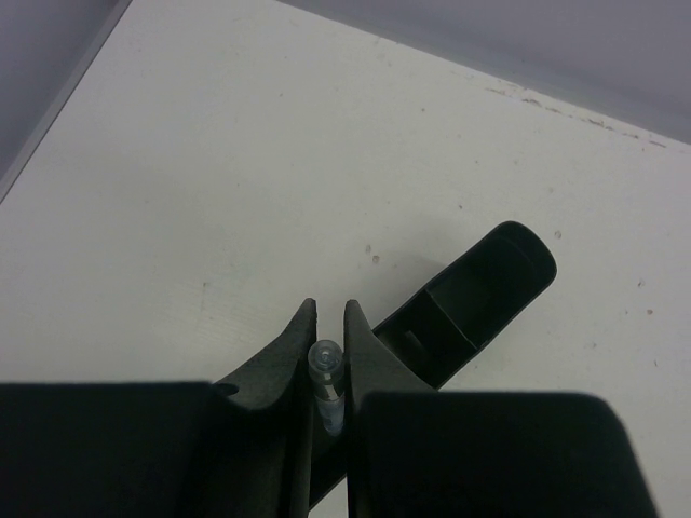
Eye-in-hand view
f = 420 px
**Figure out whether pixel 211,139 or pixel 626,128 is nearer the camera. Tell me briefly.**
pixel 211,139

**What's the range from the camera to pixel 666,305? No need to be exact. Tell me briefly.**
Approximately 15 in.

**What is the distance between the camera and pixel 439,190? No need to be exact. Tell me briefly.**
16 in.

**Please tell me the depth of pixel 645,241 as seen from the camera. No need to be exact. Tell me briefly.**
16 in from the camera.

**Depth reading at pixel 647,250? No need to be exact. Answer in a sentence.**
I'd say 16 in.

